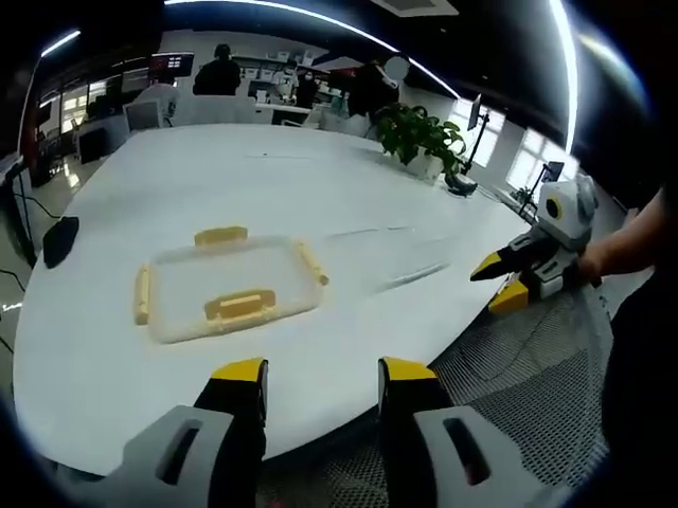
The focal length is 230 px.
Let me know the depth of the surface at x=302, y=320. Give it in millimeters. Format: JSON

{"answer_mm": 198}

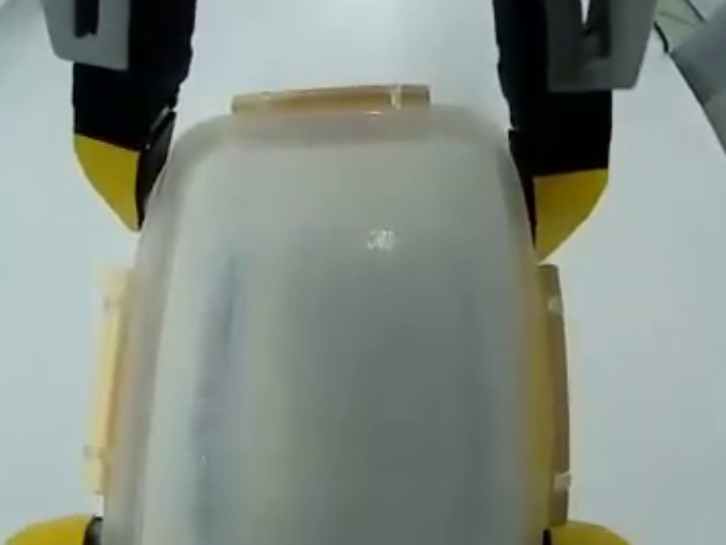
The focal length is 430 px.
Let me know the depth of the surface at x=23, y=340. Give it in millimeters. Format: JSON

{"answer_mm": 178}

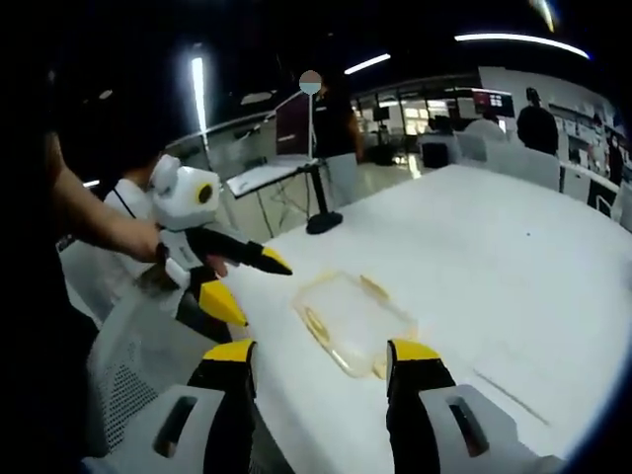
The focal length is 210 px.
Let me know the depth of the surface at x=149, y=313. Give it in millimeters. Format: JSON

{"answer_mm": 184}

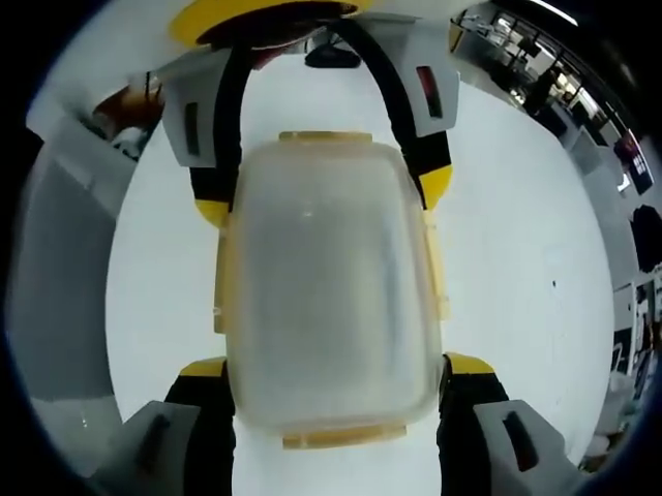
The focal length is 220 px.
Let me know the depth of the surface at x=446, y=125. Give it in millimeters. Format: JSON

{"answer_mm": 71}

